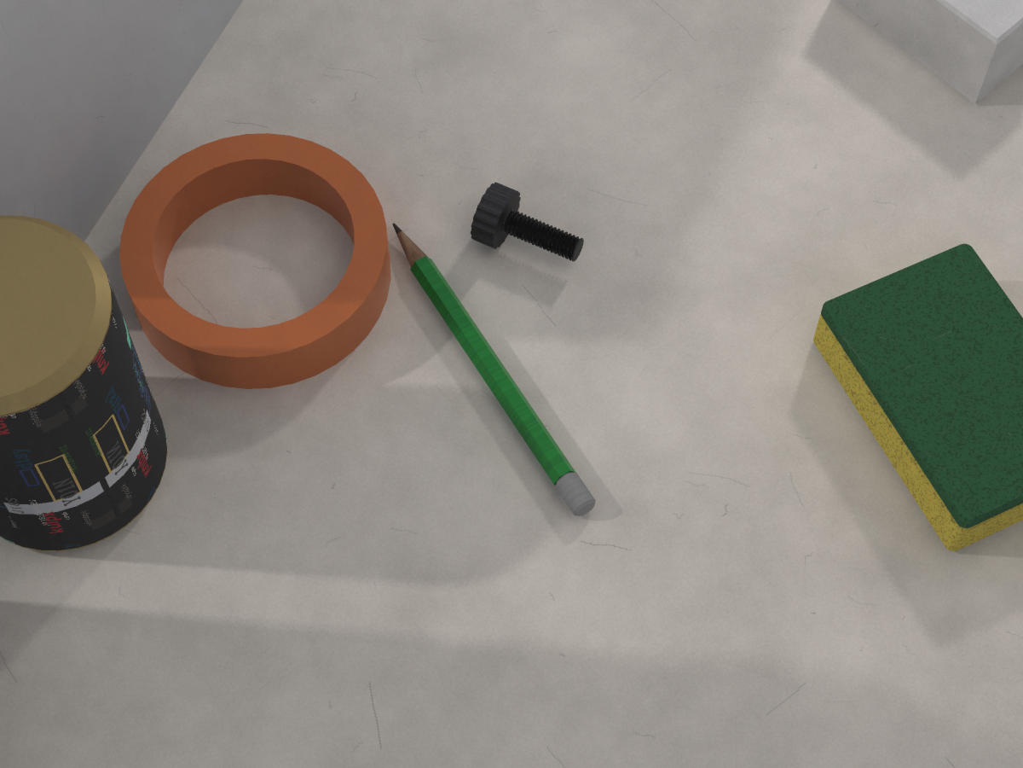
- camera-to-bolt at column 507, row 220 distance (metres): 0.683
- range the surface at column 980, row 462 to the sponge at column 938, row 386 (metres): 0.032
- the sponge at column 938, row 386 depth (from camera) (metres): 0.635
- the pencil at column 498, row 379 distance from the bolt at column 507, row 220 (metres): 0.067
